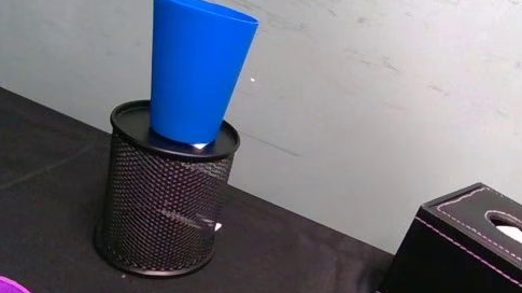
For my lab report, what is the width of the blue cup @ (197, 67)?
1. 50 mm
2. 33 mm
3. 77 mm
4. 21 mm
1.

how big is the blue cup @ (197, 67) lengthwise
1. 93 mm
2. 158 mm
1.

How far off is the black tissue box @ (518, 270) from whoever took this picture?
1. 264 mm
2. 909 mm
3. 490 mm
1.

